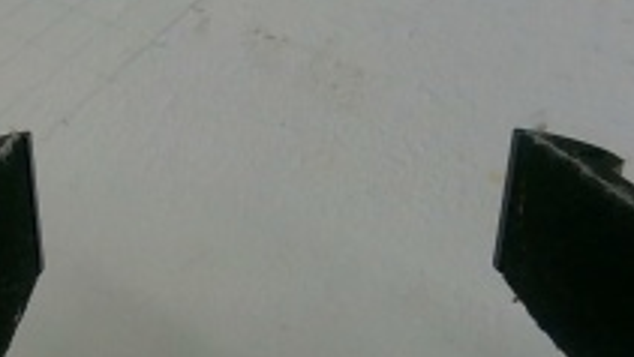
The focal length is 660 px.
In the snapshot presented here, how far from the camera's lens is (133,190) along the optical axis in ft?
0.605

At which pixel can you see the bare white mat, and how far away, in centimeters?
[271, 70], 22.2 centimeters

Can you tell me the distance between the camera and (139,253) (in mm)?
171

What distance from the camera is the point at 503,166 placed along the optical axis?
0.201 m

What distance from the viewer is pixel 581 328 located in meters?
0.092

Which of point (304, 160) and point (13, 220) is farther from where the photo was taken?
point (304, 160)

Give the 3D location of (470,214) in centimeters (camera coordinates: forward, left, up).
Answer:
(18.8, -4.0, -1.0)

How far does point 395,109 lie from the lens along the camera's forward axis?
213 millimetres

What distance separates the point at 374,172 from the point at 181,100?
0.066 m

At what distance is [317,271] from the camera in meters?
0.173

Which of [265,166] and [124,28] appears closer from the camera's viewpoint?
[265,166]

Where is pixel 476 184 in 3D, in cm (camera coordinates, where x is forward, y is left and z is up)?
(19.6, -4.4, -0.1)

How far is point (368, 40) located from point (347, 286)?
0.100 meters

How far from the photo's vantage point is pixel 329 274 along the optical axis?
17.2 centimetres

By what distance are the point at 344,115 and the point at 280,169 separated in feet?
0.099

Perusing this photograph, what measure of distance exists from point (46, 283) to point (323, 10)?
0.142 meters

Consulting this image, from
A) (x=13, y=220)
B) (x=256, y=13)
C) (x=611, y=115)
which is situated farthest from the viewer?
(x=256, y=13)

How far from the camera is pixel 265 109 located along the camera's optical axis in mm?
210
